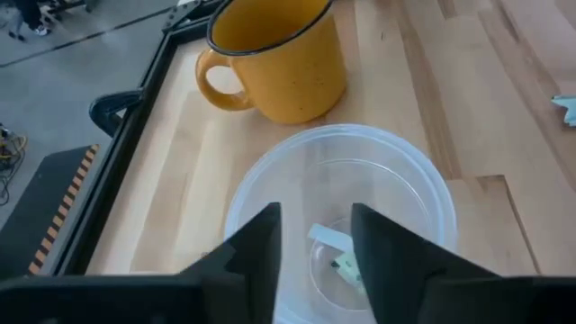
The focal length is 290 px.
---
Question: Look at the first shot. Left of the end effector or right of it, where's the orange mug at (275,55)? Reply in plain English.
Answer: Relative to the end effector, the orange mug at (275,55) falls on the left.

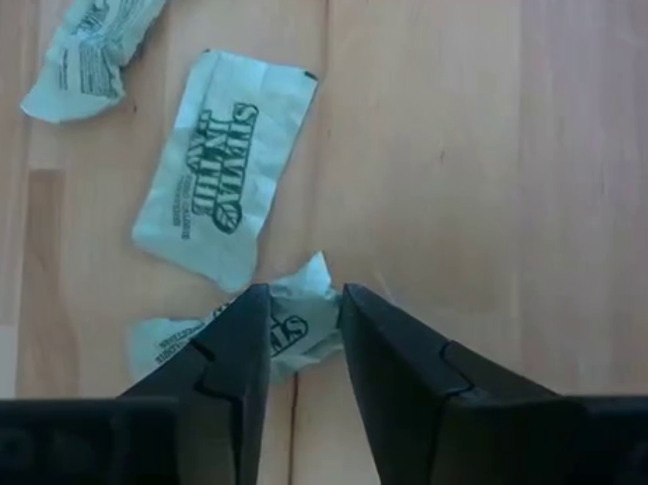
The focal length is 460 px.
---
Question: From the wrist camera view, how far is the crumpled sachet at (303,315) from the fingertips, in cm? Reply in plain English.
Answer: From the end effector fingertips to the crumpled sachet at (303,315) it is 0.4 centimetres.

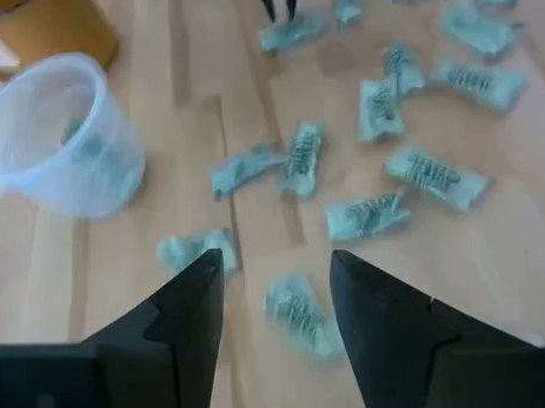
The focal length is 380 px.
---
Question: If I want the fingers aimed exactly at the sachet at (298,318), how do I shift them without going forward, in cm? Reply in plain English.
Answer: Depth aside, aligning with the sachet at (298,318) needs a move of 2.1 centimetres right and 8.4 centimetres down.

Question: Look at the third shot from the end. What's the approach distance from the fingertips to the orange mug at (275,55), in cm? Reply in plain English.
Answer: The orange mug at (275,55) lies ahead of the gripper tips, along the gripper axis, by 13.0 centimetres.

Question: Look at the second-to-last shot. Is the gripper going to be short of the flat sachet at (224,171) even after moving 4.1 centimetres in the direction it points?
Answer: no

